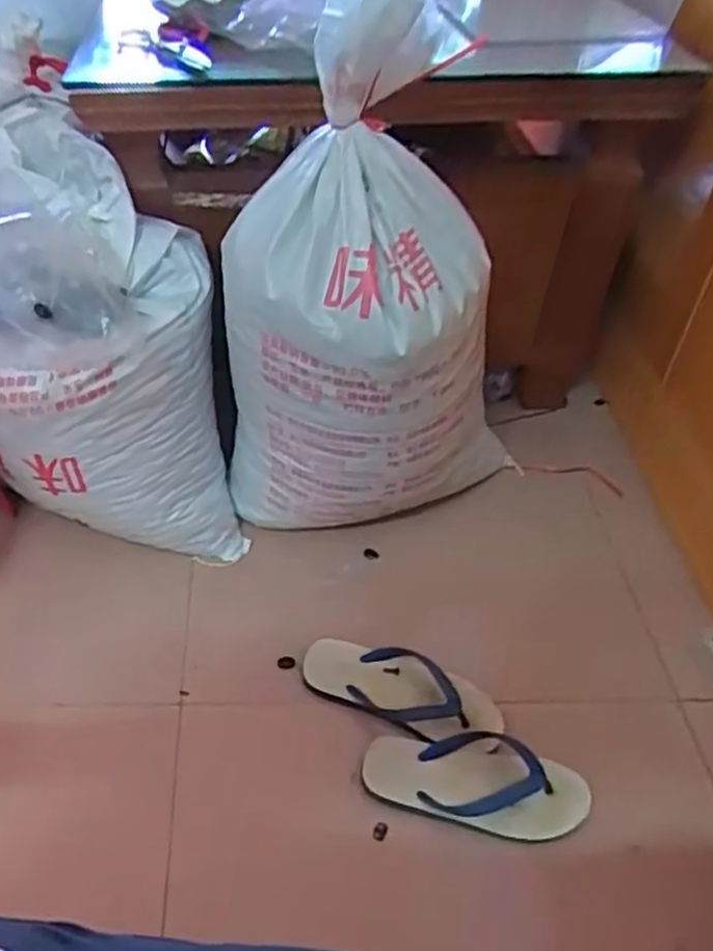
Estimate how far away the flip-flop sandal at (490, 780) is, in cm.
84.5
